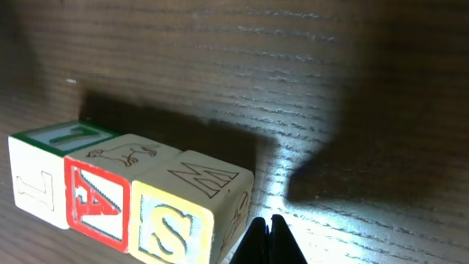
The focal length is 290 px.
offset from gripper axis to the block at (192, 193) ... 2.1cm to the left and 1.8cm up
